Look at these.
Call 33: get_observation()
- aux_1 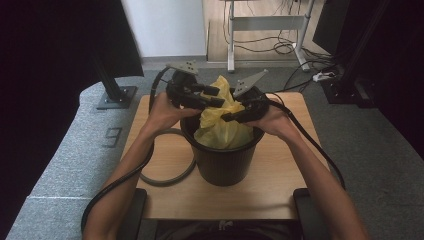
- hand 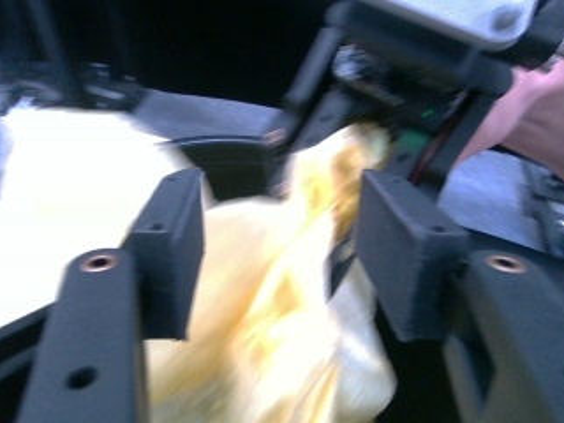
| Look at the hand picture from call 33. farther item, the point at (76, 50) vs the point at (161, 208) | The point at (76, 50) |
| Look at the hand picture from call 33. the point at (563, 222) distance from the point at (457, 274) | 1800 millimeters |
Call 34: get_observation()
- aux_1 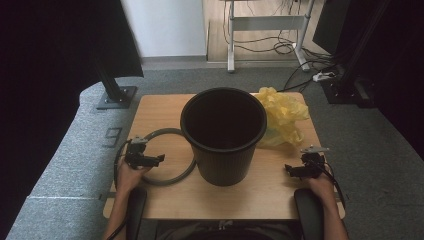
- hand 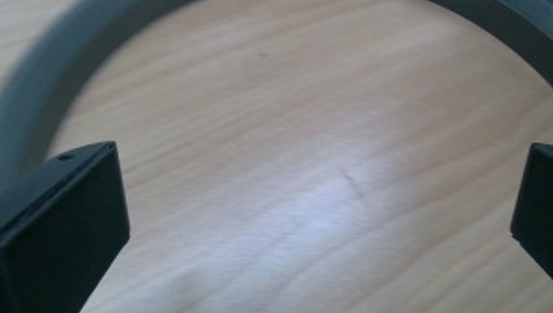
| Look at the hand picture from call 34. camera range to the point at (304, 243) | 145 millimeters |
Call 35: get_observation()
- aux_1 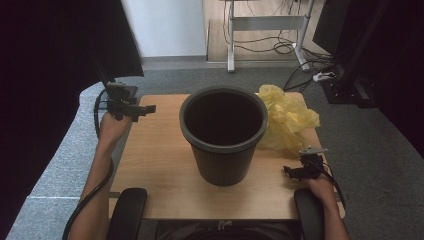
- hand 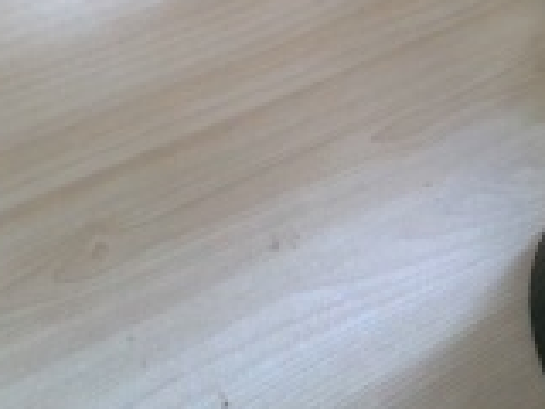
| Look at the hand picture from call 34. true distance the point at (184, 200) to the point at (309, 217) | 47 millimeters |
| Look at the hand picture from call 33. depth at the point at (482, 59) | 140 millimeters |
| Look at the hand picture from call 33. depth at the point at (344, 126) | 160 millimeters |
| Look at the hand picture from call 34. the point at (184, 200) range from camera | 151 millimeters |
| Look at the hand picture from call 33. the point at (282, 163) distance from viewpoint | 169 millimeters |
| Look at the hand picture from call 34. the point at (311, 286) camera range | 138 millimeters |
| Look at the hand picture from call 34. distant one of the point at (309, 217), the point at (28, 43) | The point at (28, 43) |
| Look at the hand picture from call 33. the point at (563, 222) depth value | 1542 millimeters |
